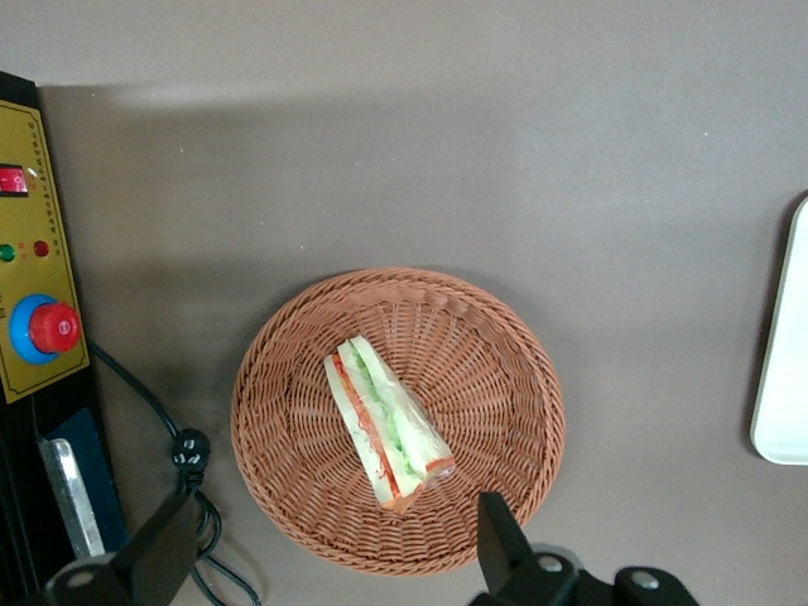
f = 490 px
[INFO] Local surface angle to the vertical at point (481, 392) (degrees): 81°
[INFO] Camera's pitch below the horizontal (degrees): 79°
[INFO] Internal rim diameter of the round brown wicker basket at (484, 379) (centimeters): 27.1 cm
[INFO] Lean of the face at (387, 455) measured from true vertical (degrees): 48°
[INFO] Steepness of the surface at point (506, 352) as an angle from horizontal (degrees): 62°
